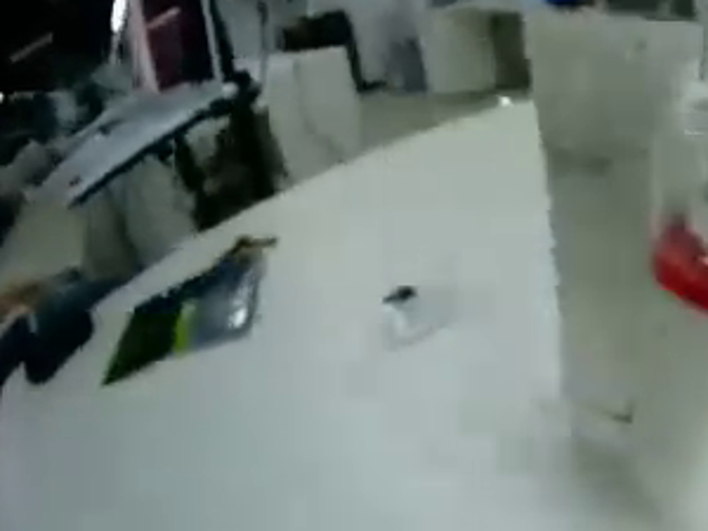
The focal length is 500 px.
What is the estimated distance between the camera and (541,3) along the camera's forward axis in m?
2.487

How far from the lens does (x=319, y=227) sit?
489 mm

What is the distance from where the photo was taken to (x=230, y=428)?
0.292m

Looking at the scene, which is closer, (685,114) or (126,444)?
(685,114)

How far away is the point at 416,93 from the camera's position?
4.030 metres

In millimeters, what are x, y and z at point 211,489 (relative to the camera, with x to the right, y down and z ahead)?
(-86, 118, 255)

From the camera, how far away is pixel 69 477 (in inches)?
12.00

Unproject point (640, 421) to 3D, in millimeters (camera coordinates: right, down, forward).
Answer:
(108, 57, 161)

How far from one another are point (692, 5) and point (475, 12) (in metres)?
2.116

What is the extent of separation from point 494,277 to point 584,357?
165 millimetres

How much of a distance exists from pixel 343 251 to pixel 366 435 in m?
0.205

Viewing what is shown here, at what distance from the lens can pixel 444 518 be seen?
0.198 m

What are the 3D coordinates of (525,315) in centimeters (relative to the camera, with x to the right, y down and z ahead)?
(10.6, 3.0, 29.8)

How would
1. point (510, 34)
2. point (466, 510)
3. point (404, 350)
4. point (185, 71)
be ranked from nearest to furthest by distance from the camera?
point (466, 510)
point (404, 350)
point (185, 71)
point (510, 34)

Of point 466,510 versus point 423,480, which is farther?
point 423,480

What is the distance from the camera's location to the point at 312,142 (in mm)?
2096

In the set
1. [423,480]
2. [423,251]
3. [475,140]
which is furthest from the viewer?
[475,140]

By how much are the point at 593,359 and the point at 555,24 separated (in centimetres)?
12.4

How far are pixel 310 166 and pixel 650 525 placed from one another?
81.18 inches

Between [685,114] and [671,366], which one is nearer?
[685,114]

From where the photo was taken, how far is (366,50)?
4.253 metres

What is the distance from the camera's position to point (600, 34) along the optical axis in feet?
0.389

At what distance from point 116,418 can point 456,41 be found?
3.519 m
